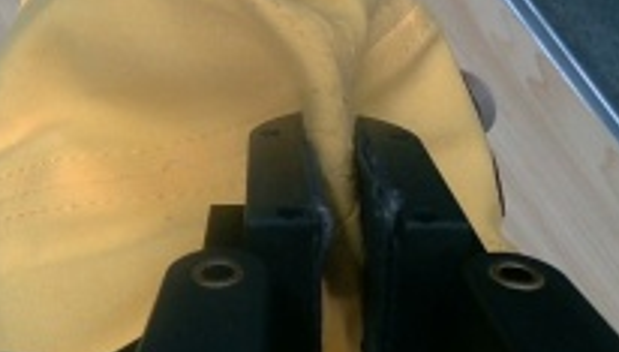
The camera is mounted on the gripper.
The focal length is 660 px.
pixel (596, 191) depth from viewpoint (cm)	44.6
farther of pixel (602, 197) and the hat at (124, 191)	pixel (602, 197)
pixel (419, 239) depth (cm)	7.9
how much farther pixel (479, 7) is than pixel (368, 206) (cm)	37.3
estimated depth of pixel (449, 34) (cm)	45.0
